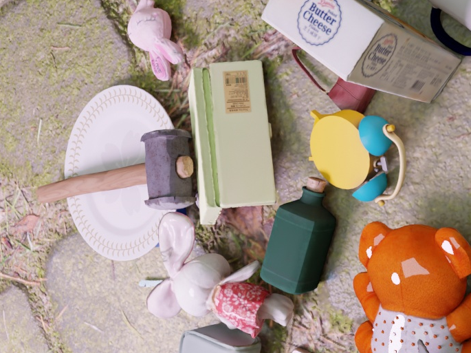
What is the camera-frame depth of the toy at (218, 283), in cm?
78.2
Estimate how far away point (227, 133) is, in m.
0.73
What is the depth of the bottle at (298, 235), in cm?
73.7
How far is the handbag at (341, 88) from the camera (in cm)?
72.3
